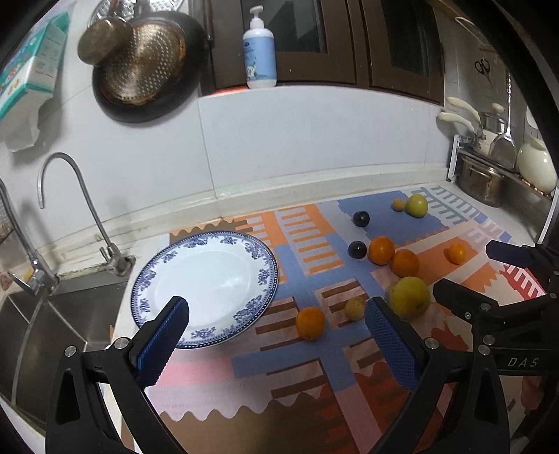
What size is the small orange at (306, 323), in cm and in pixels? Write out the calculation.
Physical span ≈ 3.0 cm
Opposite edges: (295, 326), (325, 320)
Apparent span = √((325 - 295)² + (326 - 320)²) = 31 px
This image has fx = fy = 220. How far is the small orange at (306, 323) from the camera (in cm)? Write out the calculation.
Depth = focal length · physical span / apparent span = 220 · 3.0 / 31 = 21.3 cm
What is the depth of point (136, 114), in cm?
26.6
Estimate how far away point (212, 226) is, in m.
0.40
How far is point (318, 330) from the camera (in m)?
0.20
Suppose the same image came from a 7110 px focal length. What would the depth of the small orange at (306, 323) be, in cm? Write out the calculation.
Depth = focal length · physical span / apparent span = 7110 · 3.0 / 31 = 688.1 cm
